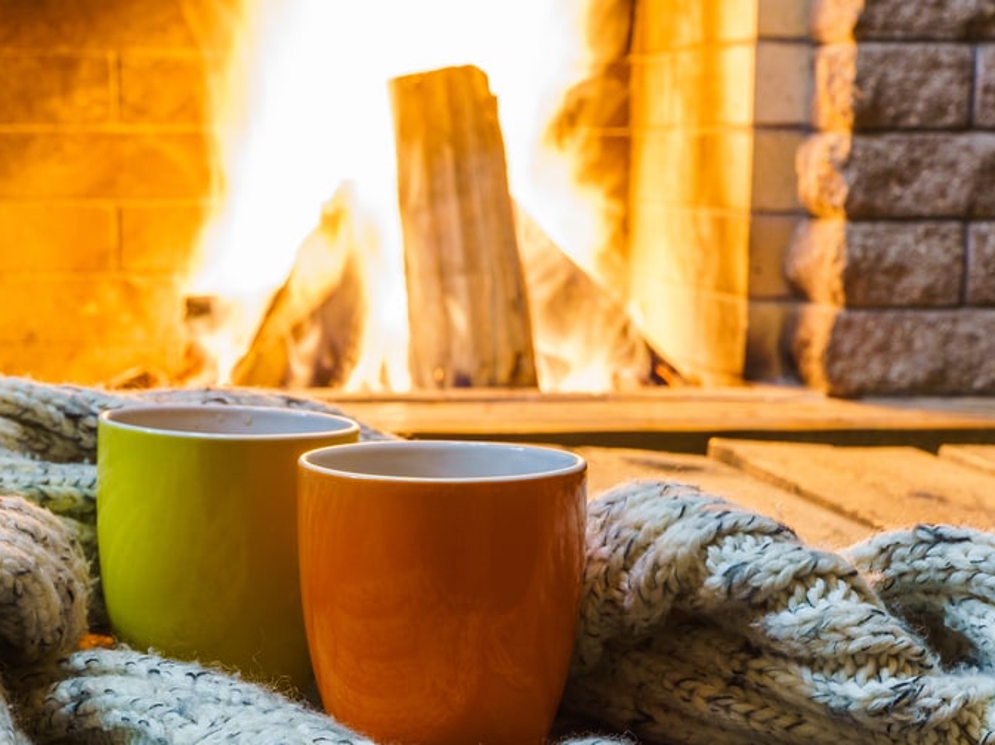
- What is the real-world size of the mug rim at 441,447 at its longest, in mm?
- 91mm
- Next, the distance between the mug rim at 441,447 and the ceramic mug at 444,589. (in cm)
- 8cm
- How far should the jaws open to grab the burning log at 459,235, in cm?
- 11cm
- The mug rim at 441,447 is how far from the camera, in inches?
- 29in
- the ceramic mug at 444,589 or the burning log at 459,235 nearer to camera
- the ceramic mug
